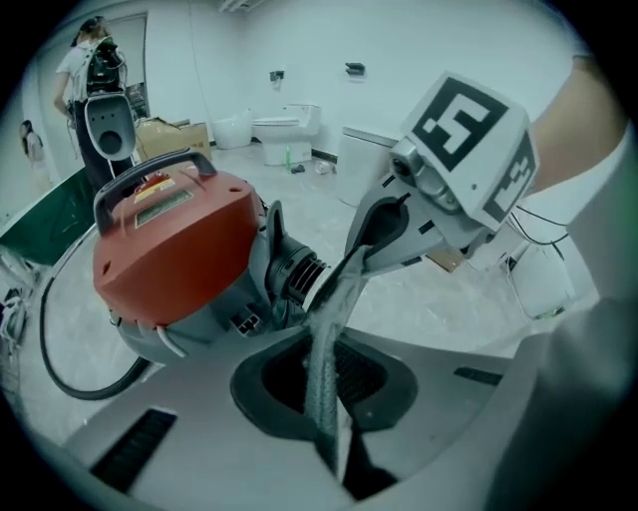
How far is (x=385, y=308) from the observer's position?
0.527 m

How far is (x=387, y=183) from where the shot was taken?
13.4cm

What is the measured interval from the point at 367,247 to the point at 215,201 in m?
0.144

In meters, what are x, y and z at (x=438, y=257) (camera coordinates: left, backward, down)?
(-0.673, -0.708, 0.029)

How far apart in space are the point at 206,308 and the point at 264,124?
1.530 metres

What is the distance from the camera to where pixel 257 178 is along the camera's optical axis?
1155 mm

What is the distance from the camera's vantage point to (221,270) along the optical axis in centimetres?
11.2

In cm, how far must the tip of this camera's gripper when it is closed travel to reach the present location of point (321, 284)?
3.1

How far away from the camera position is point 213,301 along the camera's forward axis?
0.116 metres

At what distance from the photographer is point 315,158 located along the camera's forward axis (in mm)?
1719

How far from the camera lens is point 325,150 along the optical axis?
5.414 feet

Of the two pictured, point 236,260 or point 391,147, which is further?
point 391,147

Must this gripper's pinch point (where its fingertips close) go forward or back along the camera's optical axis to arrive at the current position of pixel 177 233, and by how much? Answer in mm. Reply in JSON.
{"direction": "back", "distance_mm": 34}

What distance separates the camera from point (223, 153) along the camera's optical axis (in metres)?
1.708

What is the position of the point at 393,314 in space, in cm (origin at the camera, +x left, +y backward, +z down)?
(-28.7, -51.1, 23.5)

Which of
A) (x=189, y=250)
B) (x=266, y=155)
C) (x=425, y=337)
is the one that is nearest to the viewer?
(x=189, y=250)

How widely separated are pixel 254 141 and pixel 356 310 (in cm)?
286.4

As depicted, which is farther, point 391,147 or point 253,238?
point 391,147

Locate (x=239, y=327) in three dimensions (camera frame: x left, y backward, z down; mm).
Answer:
(79, -134, 76)

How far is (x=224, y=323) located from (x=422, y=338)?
63.4 centimetres

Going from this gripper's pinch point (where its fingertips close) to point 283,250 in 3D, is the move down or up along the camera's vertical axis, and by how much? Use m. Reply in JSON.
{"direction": "up", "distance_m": 0.056}

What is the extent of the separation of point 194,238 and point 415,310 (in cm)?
69.8

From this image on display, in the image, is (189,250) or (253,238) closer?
(189,250)

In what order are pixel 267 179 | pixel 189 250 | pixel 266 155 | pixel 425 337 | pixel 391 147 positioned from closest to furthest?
1. pixel 189 250
2. pixel 425 337
3. pixel 391 147
4. pixel 267 179
5. pixel 266 155

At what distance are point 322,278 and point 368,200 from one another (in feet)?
0.314

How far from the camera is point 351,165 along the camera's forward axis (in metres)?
0.795

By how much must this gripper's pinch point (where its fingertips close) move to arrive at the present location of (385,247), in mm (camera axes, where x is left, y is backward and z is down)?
(-54, -20, -59)
